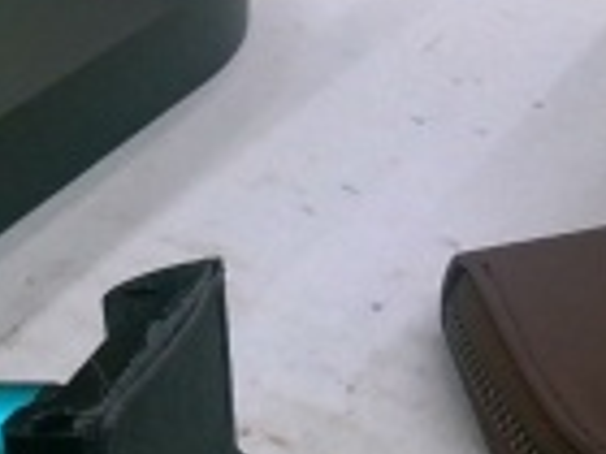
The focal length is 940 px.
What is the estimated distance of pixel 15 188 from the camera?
22.9 centimetres

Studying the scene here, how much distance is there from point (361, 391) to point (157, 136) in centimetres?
10.3

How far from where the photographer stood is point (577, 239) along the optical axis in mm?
206

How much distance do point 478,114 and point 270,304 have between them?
0.354ft

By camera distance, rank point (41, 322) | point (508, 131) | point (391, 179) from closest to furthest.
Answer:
point (41, 322), point (391, 179), point (508, 131)

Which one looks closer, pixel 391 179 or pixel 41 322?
pixel 41 322

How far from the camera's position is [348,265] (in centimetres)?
23.2

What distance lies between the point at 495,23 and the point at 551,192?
0.097 m

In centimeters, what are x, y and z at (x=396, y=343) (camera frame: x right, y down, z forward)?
(2.1, 2.7, 21.2)

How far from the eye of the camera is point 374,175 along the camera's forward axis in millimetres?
261

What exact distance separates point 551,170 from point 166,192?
10.9cm

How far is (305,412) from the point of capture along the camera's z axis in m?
0.195

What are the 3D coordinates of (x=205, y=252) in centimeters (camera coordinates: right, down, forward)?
(-2.3, 0.7, 23.2)

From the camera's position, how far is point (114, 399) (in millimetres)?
78

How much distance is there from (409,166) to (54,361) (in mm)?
113

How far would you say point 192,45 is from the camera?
275 mm

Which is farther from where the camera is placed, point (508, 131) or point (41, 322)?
point (508, 131)

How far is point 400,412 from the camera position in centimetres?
19.6

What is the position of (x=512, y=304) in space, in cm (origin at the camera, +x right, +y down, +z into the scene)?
(4.3, 1.6, 18.9)

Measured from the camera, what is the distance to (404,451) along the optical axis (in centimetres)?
18.8

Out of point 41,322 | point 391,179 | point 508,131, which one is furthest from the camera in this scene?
point 508,131
